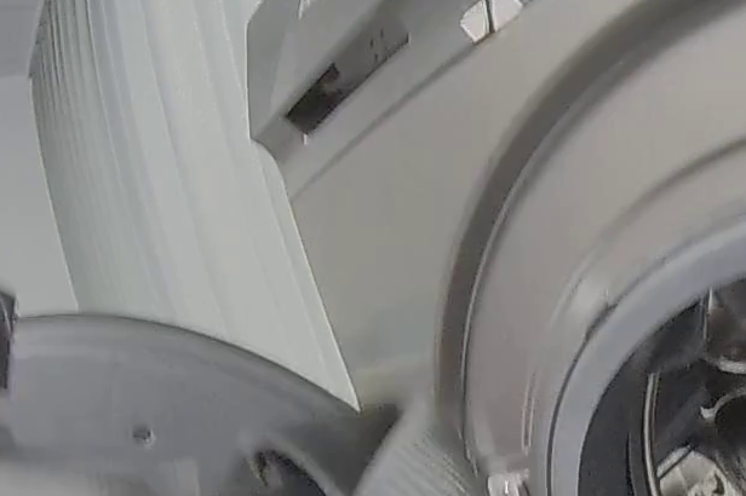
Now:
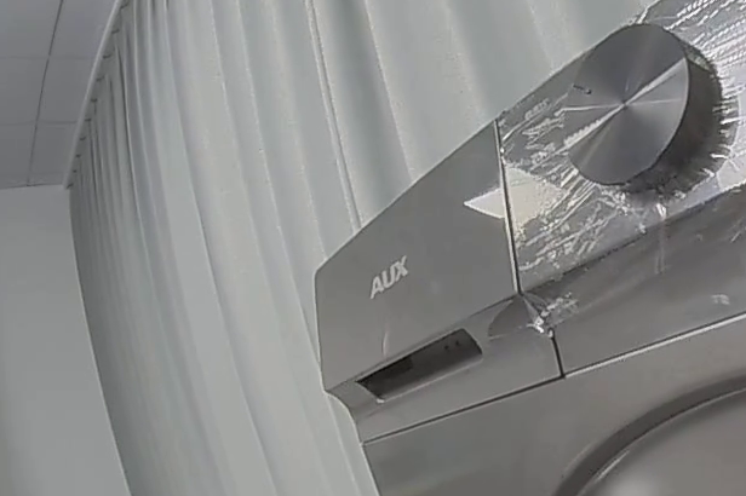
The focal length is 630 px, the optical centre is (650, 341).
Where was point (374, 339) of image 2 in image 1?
[301, 59]
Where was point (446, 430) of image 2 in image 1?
[370, 147]
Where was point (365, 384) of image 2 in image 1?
[291, 119]
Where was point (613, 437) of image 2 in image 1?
[547, 100]
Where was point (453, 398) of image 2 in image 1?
[377, 102]
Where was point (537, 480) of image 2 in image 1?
[462, 179]
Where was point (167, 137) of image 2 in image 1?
[128, 5]
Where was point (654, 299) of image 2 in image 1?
out of view
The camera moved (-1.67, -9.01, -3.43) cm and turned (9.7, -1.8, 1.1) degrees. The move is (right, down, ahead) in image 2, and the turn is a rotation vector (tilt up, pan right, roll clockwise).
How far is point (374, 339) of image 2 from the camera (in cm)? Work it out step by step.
In image 1: (301, 59)
Lens distortion: too large to triangulate
Depth by eye ≈ 34.3 cm
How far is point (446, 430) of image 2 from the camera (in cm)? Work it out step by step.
In image 1: (370, 147)
Lens distortion: too large to triangulate
Depth by eye ≈ 33.2 cm
